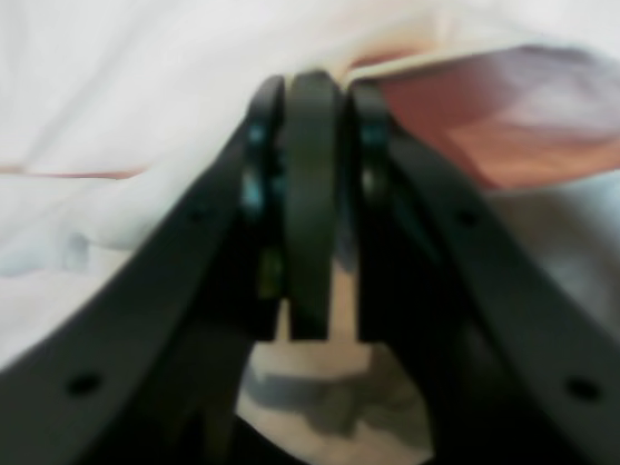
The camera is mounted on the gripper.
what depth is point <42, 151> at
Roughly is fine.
24 centimetres.
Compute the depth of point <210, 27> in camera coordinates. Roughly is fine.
21 centimetres.
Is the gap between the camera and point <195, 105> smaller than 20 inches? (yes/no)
Yes.
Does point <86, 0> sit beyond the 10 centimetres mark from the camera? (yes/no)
Yes.
